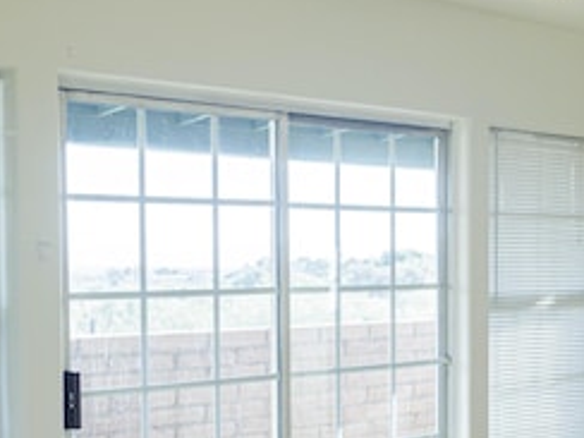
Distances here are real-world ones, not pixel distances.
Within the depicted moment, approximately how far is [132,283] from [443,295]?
1519mm

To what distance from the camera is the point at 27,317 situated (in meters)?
3.63

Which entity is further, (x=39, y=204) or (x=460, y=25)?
(x=460, y=25)

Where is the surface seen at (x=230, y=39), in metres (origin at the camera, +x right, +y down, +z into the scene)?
(-0.21, -0.64, 4.12)

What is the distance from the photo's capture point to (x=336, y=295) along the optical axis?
14.9ft

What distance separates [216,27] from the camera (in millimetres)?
4085

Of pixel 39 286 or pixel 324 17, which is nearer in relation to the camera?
pixel 39 286

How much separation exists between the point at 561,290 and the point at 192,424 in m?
2.09

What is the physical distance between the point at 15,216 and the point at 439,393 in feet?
6.82

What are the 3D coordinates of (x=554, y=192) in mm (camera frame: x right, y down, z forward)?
(1260, -131, 5287)

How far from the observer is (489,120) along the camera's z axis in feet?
16.0

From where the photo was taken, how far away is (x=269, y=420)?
4304mm

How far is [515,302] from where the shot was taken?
5.08 m

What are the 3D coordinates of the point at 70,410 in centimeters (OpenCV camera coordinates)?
(-72, 63, 375)

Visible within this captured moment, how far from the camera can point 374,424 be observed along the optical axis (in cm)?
464

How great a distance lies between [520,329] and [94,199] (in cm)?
217

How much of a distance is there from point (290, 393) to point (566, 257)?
1728mm

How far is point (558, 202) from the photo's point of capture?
5.30 metres

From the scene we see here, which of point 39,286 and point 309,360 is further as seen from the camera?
point 309,360

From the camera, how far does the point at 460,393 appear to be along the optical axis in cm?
479

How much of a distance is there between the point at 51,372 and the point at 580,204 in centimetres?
285
